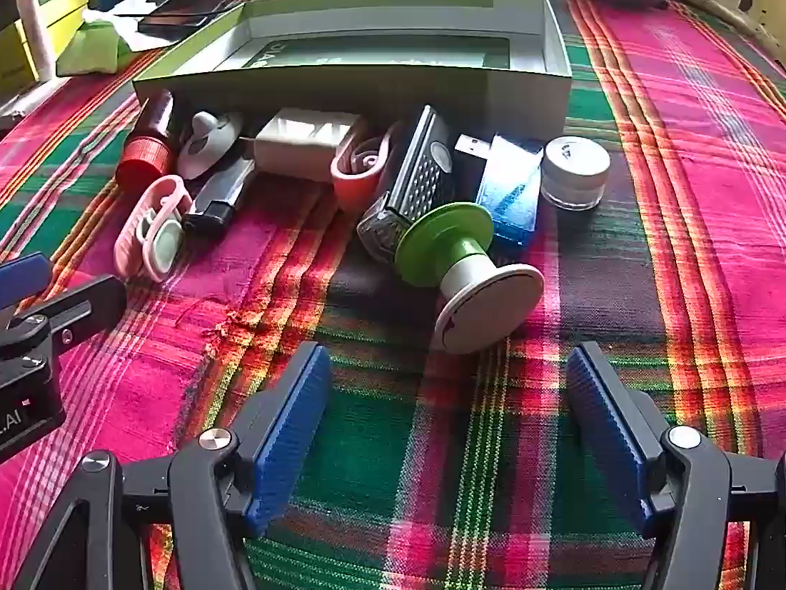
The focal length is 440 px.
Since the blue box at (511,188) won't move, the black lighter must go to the right in the image to meet it.
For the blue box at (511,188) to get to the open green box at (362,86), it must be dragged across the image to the left.
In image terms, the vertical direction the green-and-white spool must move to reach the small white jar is up.
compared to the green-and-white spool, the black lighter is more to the left in this shot.
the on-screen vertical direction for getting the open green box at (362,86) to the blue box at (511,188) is down
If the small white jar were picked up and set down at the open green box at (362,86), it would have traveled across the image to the left.
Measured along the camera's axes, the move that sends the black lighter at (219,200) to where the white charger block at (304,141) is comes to 3.5cm right, 2.4cm up and 0.7cm forward.
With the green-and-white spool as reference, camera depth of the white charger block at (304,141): farther.
